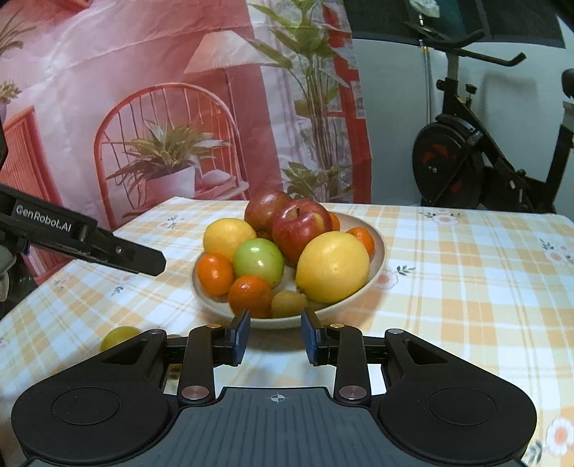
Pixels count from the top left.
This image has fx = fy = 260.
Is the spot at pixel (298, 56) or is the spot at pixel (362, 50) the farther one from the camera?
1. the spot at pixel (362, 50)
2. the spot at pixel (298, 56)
1
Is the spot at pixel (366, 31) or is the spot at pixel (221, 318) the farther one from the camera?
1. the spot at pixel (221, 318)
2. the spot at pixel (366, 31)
2
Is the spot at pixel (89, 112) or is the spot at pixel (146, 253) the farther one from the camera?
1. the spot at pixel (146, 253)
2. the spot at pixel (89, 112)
2
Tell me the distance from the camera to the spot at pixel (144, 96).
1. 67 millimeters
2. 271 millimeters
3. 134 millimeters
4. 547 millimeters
4
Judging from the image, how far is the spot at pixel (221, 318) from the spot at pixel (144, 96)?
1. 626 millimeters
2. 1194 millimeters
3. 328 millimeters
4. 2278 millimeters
1
